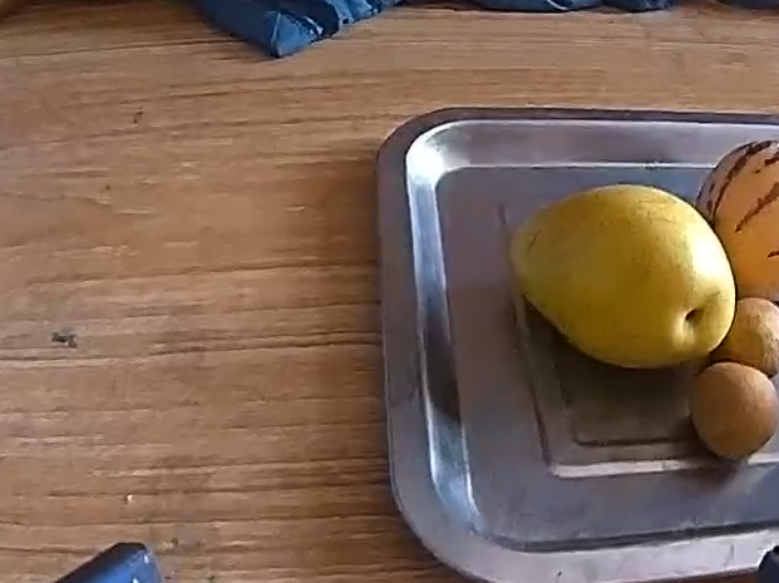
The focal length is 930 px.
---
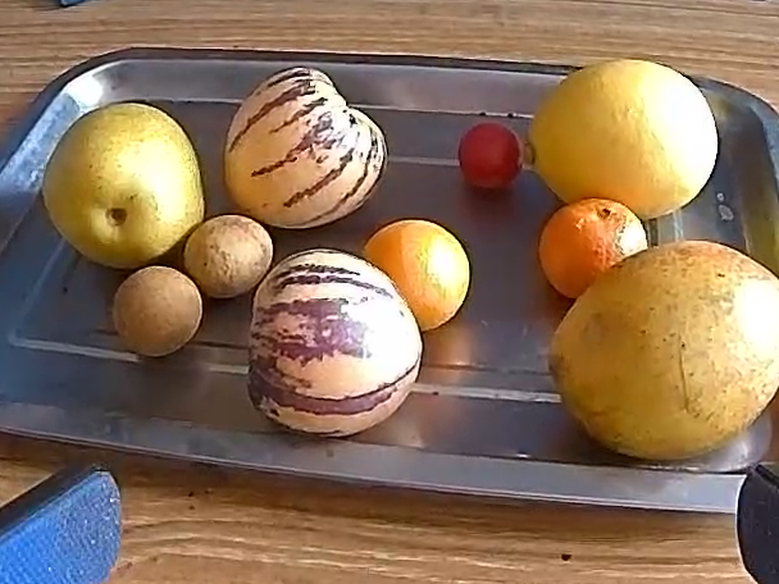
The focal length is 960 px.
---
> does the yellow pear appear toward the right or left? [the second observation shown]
left
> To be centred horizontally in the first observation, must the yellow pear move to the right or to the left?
left
